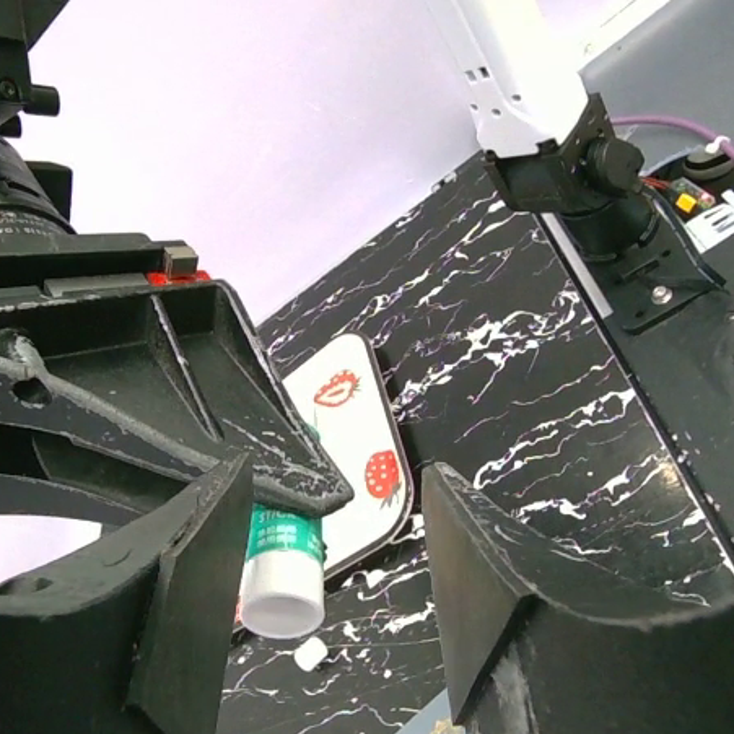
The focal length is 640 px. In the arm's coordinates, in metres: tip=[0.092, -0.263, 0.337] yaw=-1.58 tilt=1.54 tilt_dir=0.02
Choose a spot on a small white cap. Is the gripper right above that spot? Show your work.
Small white cap: pixel (313, 651)
Going straight down, the gripper lands at: (714, 712)
Offset right in the image ≈ -0.298 m
Offset up in the image ≈ 0.084 m
Image right, in the arm's axes = (cos(yaw), sin(yaw)) = (cos(-1.58), sin(-1.58)) = (-0.009, -1.000)
Image up, in the arm's axes = (-sin(yaw), cos(yaw)) = (1.000, -0.009)
Move = offset right × image right + offset up × image up = -0.298 × (-0.009, -1.000) + 0.084 × (1.000, -0.009) = (0.087, 0.297) m
Goal = tip + move = (0.092, -0.263) + (0.087, 0.297) = (0.179, 0.034) m
Distance to move = √(0.087² + 0.297²) = 0.309 m
Lined up (within 0.02 m)? 0.309 ≥ 0.02, so no
